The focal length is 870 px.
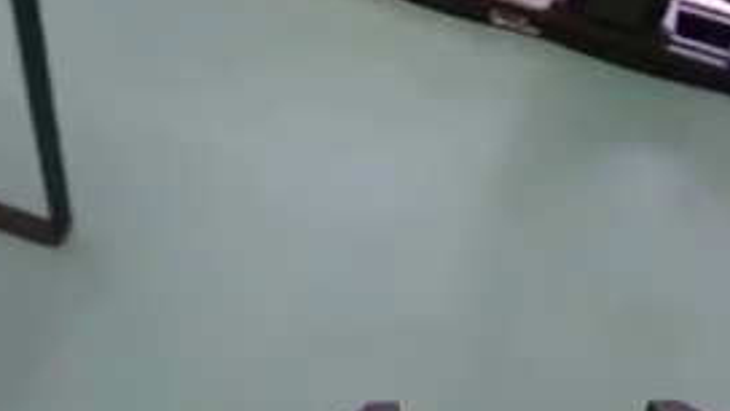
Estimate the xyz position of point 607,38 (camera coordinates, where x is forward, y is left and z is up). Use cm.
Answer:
(47.4, -13.3, 9.0)

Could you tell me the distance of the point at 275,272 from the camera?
1.065 feet

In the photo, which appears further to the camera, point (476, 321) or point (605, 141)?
point (605, 141)

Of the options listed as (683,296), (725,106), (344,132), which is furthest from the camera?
(725,106)

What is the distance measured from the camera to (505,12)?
0.488 meters

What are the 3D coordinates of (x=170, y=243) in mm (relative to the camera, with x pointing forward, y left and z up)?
(330, 71, -15)

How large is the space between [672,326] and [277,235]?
157mm

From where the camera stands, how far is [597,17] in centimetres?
47.4

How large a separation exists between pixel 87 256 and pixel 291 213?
78 millimetres

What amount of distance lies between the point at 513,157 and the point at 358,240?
9.8cm

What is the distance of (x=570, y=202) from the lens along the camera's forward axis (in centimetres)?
37.9

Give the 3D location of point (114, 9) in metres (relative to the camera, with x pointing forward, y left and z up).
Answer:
(0.458, 0.124, 0.097)

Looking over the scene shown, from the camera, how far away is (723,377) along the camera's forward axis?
306mm

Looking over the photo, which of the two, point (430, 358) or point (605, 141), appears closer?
point (430, 358)

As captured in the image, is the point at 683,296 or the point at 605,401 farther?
the point at 683,296

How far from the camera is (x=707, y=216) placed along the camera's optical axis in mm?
384

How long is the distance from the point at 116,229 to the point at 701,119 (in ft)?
0.980

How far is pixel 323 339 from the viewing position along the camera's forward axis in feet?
0.986

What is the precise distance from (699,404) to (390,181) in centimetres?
15.7

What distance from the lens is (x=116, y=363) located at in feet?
0.929

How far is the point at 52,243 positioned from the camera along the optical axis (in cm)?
32.2

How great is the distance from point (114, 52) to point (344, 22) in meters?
0.122

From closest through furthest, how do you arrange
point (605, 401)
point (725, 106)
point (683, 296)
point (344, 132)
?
point (605, 401), point (683, 296), point (344, 132), point (725, 106)
